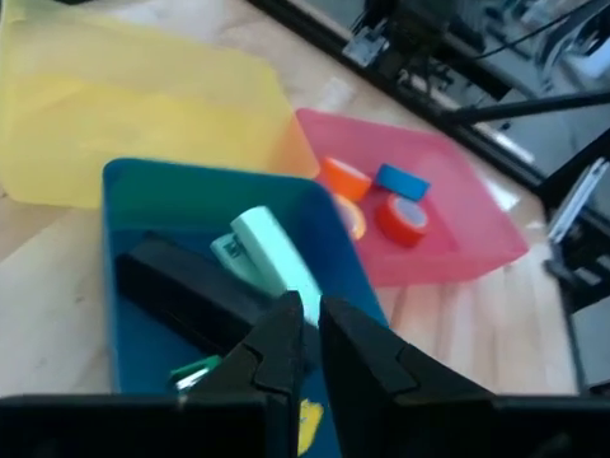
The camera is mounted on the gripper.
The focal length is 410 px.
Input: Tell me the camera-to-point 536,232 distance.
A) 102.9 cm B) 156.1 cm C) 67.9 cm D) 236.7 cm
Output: C
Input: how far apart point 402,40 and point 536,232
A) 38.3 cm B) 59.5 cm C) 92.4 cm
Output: A
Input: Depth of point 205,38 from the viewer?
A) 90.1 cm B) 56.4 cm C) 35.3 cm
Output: B
